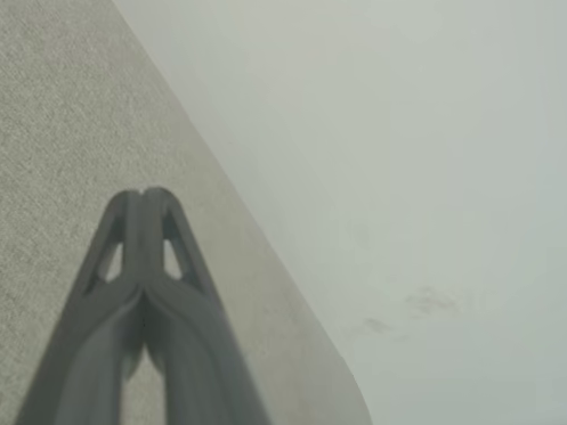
How much more distant from the viewpoint is the point at column 471, row 168 than the point at column 99, row 37? Answer: 0.458 m farther.
How much more distant from the viewpoint is the point at column 347, row 263 than the point at column 370, row 84? Answer: 0.203 m farther.
I'd like the distance from the camera to the point at column 45, row 323. Answer: 0.213 m or so.
i need the depth for the point at column 533, row 34 Answer: Somewhere near 0.662 m.
The point at column 471, row 168 is how far from the point at column 99, row 37? Answer: The distance is about 0.581 m.
How far away from the viewer does the point at column 350, row 299 sit? Answer: 0.950 m or so.
